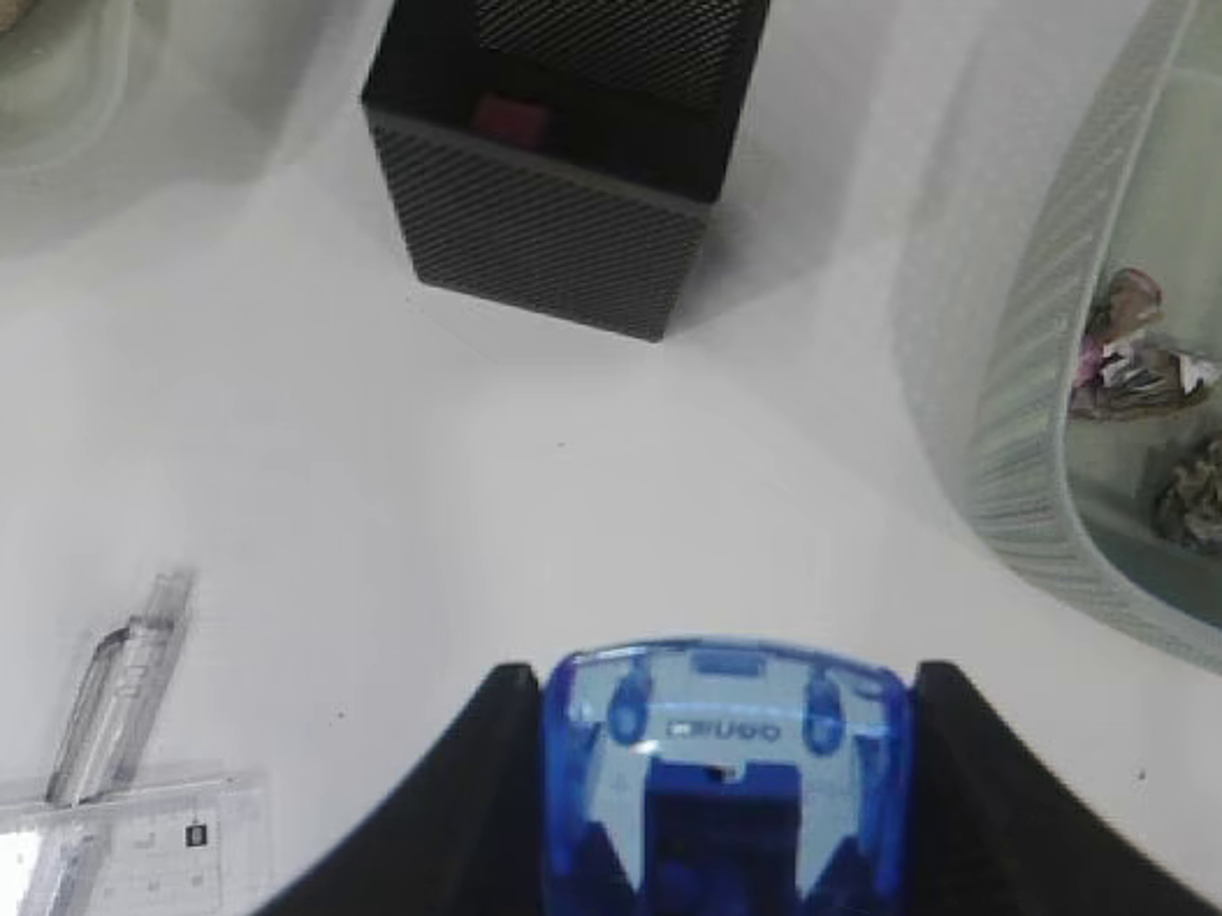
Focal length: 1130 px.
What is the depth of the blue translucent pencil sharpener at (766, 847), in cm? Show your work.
Actual size ≈ 3.2 cm
Endpoints: (546, 847), (903, 847)
Size in the image = 903 - 546 = 357 px
Depth = focal length × actual size / size in the image = 1130 × 3.2 / 357 = 10.1 cm
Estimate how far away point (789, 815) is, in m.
0.099
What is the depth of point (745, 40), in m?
0.242
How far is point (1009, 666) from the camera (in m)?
0.330
